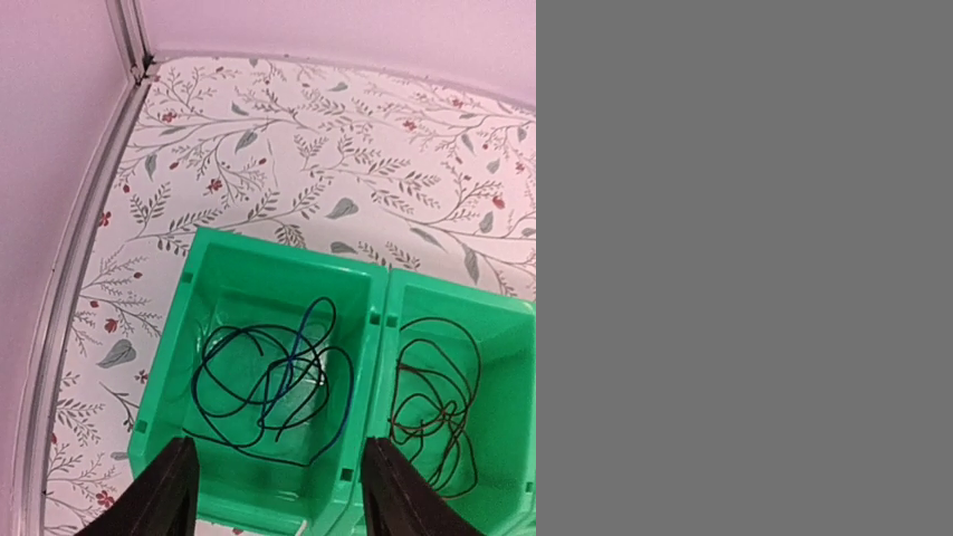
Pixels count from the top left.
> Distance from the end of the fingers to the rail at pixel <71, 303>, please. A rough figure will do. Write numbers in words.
twenty-seven centimetres
